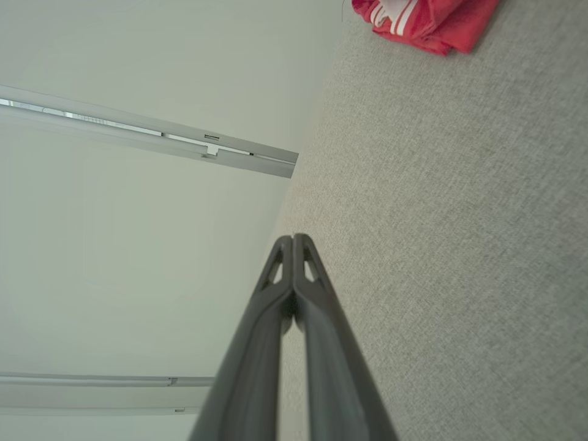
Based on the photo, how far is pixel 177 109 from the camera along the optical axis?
0.672 meters

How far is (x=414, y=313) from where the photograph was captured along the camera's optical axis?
0.180 meters

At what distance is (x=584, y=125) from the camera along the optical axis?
0.382ft

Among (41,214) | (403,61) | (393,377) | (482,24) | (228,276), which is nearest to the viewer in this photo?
(482,24)

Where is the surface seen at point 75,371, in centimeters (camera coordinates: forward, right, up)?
(106.7, -81.7, -56.5)

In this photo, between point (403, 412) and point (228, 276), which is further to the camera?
point (228, 276)

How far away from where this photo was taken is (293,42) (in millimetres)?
656

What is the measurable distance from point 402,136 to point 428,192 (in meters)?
0.051

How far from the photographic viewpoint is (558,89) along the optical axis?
126 millimetres

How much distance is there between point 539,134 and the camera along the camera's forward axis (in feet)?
0.430

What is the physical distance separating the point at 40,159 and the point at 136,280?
1.385 ft

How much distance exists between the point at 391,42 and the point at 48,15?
64.9 cm

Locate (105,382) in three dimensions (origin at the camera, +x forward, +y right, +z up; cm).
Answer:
(111.8, -73.3, -62.9)

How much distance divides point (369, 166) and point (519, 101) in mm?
112

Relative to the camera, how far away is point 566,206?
0.391 feet

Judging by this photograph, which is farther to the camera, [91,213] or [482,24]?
[91,213]

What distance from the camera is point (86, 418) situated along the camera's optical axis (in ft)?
3.720

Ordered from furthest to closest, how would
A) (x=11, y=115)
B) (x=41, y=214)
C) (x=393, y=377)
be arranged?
(x=41, y=214)
(x=11, y=115)
(x=393, y=377)

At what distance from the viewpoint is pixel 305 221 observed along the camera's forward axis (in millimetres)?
352

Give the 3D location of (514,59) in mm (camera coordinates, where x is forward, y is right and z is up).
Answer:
(145, 106, 78)

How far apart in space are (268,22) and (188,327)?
3.210ft

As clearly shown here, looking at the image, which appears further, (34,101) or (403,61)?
(34,101)

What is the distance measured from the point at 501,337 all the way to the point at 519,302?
1.8cm
